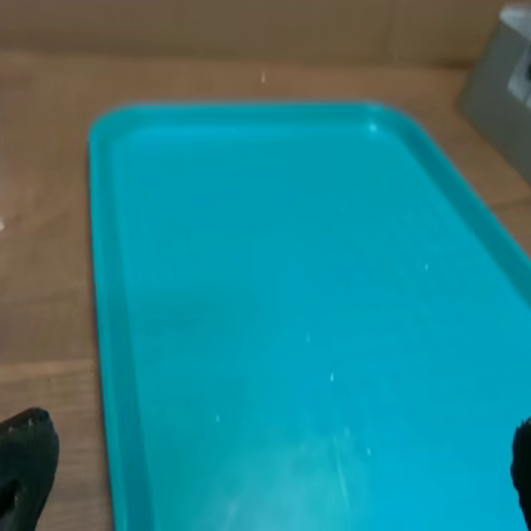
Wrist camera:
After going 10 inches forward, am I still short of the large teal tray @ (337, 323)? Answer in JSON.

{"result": false}

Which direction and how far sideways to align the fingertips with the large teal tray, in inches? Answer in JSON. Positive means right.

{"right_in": 1.2}

